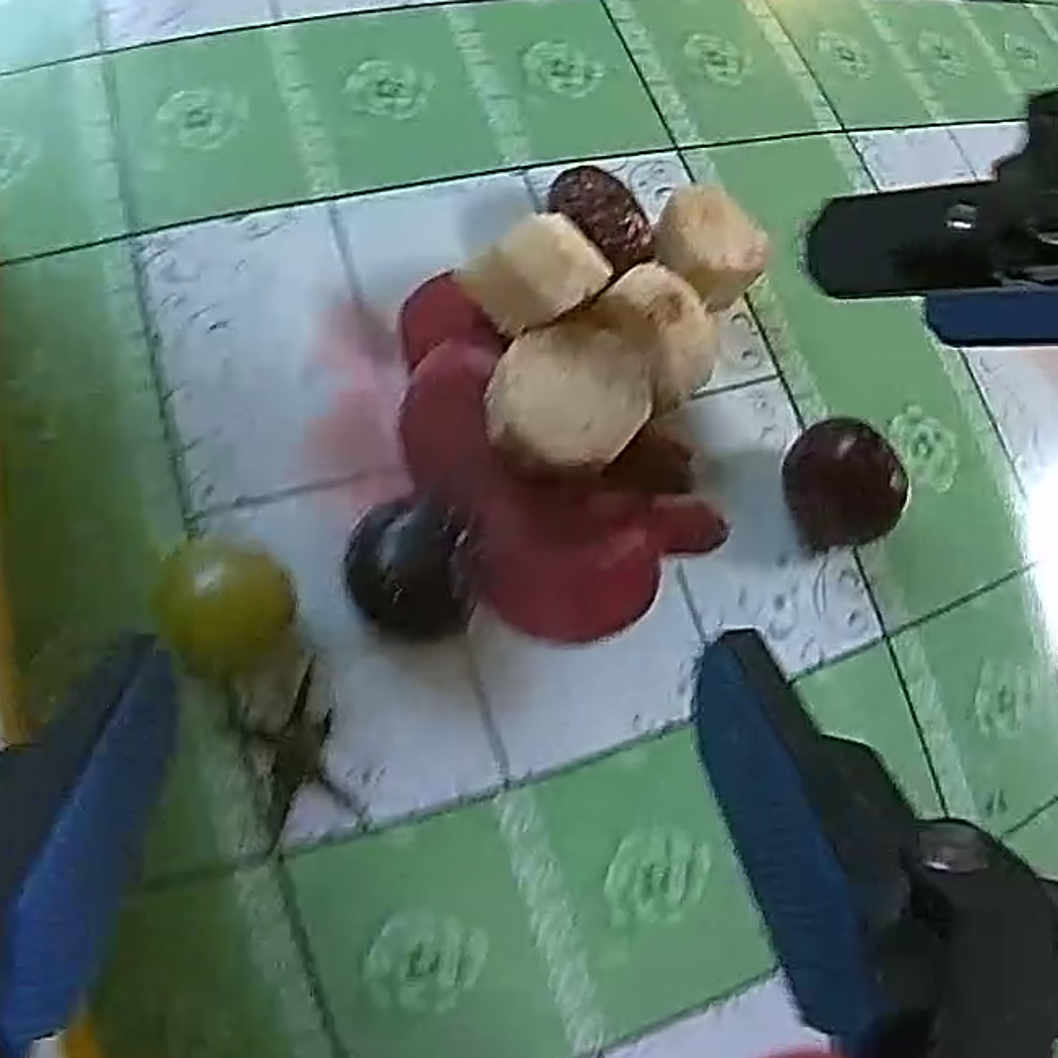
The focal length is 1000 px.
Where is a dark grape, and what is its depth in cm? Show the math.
Position in the image: (411, 569)
Endpoints: (395, 500), (414, 643)
Span in the image = sqrt((414 - 395)**2 + (643 - 500)**2) = 144 px
Physical span ~ 2.7 cm
Depth = focal length * physical span / span in the image = 1000 * 2.7 / 144 = 18.8 cm
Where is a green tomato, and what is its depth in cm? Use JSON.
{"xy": [225, 605], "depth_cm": 17.0}
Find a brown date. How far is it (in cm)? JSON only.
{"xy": [602, 212], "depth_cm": 22.4}
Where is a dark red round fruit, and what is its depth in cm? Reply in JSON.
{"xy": [845, 483], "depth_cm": 20.0}
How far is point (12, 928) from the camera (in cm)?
6.5
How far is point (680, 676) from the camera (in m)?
0.197
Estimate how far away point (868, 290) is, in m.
0.168
